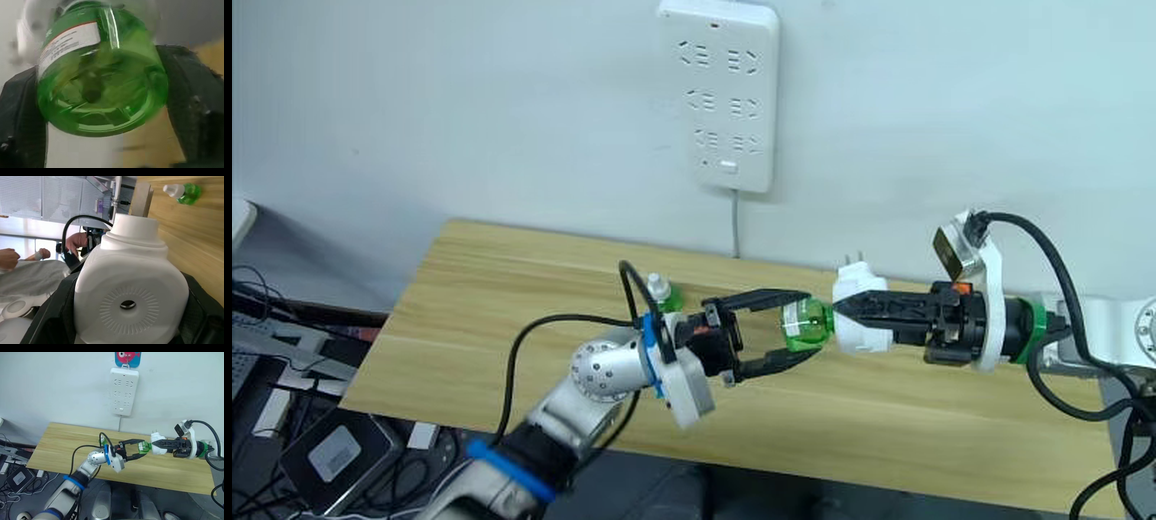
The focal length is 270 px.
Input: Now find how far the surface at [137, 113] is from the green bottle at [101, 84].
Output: 0.7 inches
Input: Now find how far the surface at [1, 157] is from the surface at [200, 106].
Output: 2.0 inches
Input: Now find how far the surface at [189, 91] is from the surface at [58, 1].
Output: 2.6 inches
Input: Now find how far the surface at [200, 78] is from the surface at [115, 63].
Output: 0.9 inches
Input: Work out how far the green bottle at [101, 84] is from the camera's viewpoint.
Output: 3.3 inches
